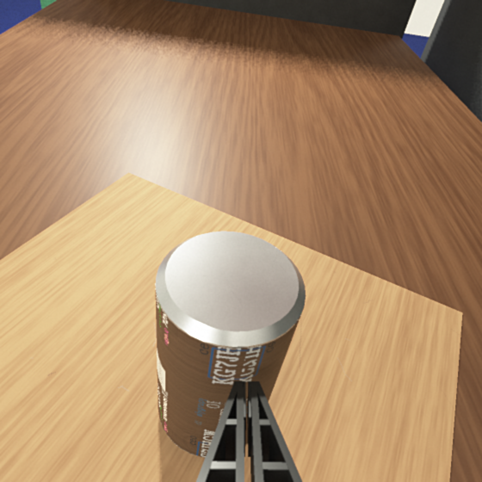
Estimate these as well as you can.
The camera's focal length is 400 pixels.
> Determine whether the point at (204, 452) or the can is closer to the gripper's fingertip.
the can
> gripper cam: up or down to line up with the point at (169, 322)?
up
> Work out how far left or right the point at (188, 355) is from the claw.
23 mm to the left
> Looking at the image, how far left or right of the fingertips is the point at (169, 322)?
31 mm to the left
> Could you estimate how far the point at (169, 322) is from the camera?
158 mm
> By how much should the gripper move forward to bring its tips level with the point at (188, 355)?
9 mm
